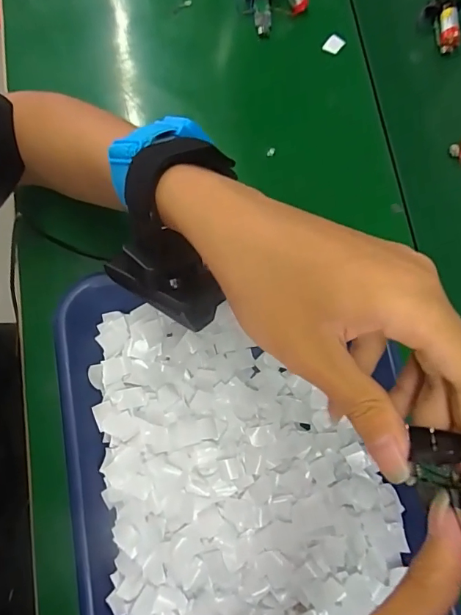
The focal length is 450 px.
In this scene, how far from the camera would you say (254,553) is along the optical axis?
0.311m

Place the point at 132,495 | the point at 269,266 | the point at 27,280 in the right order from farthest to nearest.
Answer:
the point at 27,280
the point at 132,495
the point at 269,266

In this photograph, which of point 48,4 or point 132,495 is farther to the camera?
point 48,4

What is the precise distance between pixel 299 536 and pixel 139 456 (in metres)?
0.129

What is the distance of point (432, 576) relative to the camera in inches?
6.55

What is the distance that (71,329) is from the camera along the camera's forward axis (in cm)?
33.2

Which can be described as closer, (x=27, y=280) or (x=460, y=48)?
(x=27, y=280)

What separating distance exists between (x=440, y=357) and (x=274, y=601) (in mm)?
239

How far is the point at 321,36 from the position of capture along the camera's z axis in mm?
451

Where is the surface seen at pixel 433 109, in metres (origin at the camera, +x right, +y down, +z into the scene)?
(0.193, -0.188, 0.448)

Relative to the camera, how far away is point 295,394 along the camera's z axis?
0.350 meters

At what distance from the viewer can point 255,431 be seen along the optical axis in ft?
1.111

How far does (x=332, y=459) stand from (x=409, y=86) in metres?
0.363

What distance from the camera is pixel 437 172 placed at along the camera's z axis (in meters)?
0.437

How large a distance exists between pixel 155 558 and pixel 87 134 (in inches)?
11.40

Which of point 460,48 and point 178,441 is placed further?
point 460,48

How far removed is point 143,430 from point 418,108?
39.6 centimetres

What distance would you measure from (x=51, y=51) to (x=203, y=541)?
0.482 metres

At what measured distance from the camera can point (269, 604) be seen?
0.306 meters

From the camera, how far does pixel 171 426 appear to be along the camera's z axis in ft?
1.098

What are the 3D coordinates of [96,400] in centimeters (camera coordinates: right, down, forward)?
(-10.2, 7.1, 33.2)

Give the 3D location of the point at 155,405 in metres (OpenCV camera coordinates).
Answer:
(-0.058, 0.076, 0.340)

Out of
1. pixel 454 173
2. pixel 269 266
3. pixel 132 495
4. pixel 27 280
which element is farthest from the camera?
pixel 454 173
